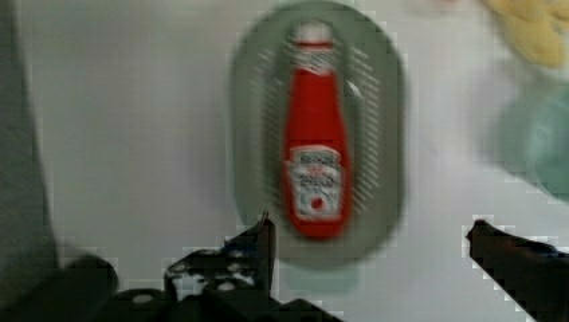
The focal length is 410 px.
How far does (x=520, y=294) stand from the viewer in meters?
0.14

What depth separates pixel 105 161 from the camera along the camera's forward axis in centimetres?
42.9

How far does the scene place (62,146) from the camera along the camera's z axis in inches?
16.87

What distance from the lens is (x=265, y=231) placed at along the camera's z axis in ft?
0.47

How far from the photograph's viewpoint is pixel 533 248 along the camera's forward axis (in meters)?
0.13

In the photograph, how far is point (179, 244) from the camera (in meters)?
0.42

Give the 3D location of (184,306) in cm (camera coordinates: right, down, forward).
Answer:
(-2.6, 3.7, 10.2)

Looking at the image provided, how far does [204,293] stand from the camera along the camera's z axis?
0.11 m

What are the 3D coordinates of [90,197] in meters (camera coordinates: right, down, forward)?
(-0.205, 0.042, 0.426)

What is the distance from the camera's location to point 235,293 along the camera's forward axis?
99mm

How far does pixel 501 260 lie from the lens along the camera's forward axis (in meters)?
0.15
